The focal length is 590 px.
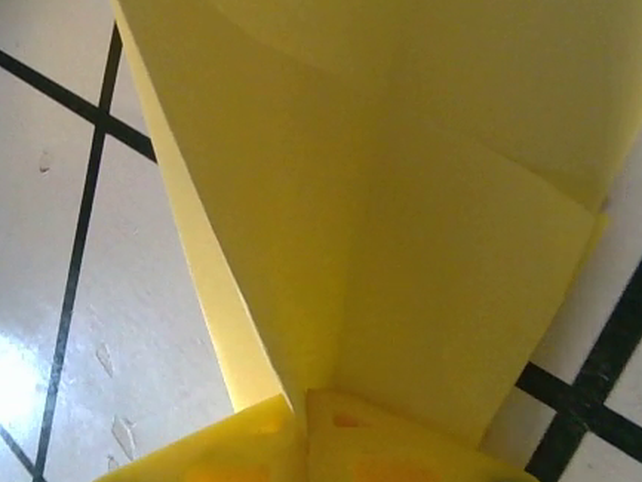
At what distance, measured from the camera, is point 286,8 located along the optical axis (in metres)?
0.09

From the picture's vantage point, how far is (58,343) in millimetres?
141

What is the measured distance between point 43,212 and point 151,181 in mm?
41

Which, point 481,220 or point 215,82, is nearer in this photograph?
point 481,220

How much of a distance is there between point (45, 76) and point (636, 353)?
12.6 cm

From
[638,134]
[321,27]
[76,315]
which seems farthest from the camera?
[76,315]

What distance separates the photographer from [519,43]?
71 mm

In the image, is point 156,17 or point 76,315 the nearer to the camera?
point 156,17

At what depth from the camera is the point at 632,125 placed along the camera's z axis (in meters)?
0.07

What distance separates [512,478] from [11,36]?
0.14 m

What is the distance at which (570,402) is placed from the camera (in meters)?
0.07

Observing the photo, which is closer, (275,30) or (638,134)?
(638,134)

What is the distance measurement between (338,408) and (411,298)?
18 mm

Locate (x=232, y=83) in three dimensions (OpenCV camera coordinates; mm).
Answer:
(-15, -26, 96)

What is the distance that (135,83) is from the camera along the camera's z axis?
0.364ft

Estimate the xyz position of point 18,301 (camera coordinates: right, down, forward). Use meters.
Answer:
(-0.079, 0.016, 0.149)

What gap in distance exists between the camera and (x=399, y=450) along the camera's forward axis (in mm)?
73

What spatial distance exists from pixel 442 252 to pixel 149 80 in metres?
0.07

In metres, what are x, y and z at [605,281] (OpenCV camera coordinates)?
(0.033, 0.005, 0.070)

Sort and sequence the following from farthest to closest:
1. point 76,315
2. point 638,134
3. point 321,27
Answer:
1. point 76,315
2. point 321,27
3. point 638,134

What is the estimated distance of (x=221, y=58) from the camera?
9.7 cm

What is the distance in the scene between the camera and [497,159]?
0.243 feet
